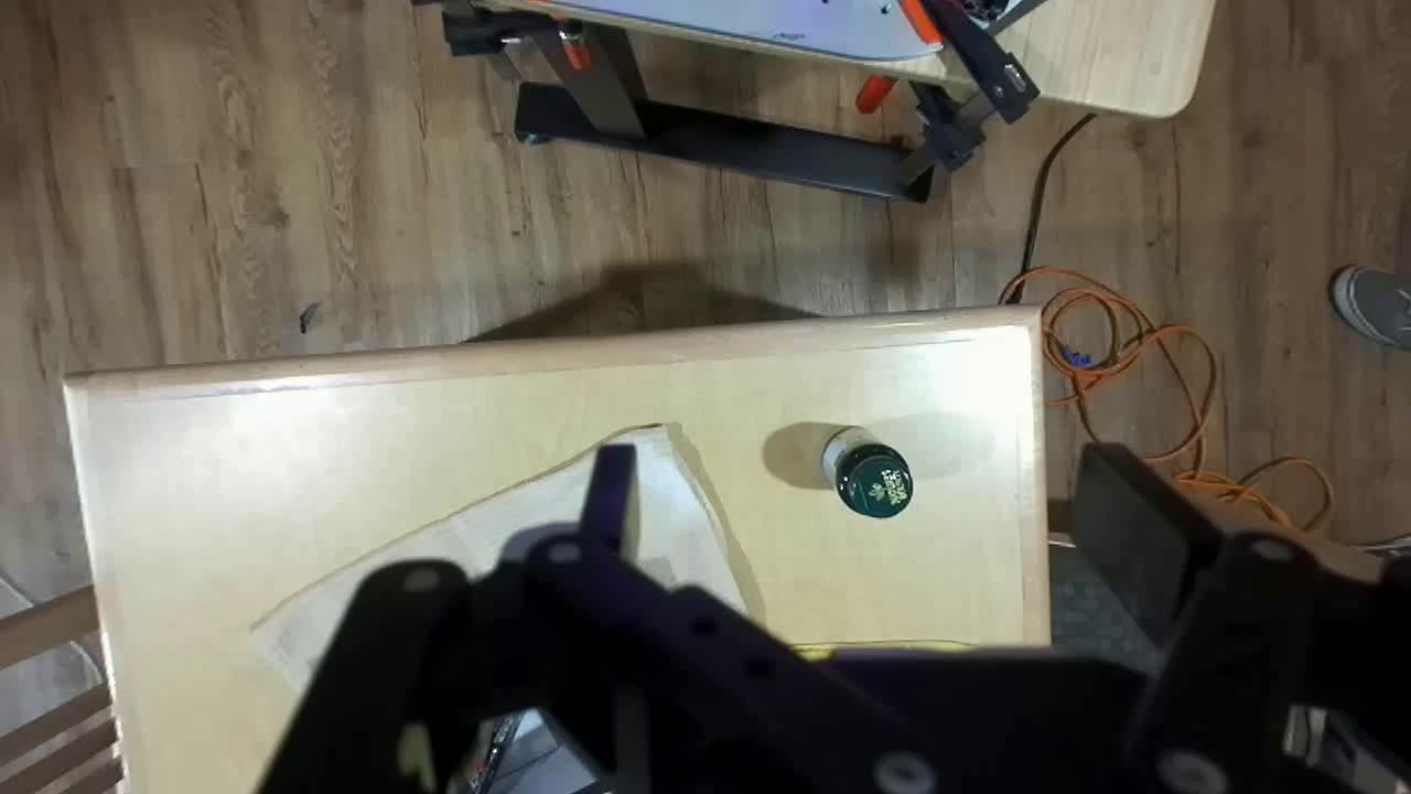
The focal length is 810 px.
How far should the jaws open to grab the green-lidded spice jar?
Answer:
4.9 centimetres
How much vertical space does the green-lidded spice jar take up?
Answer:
7.6 centimetres
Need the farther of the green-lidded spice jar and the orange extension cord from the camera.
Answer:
the orange extension cord
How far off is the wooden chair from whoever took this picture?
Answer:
86.5 centimetres
